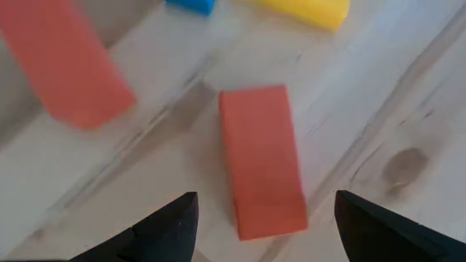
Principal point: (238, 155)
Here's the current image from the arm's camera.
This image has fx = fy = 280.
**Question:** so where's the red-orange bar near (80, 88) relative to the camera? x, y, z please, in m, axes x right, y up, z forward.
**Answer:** (-0.063, 0.026, 0.108)

